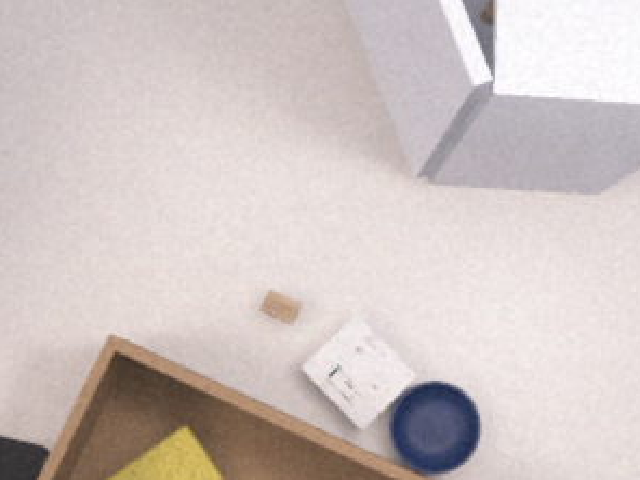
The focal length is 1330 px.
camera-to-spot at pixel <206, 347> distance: 1.3m
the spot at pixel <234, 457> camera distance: 1.2m
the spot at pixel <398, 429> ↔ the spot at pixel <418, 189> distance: 0.2m
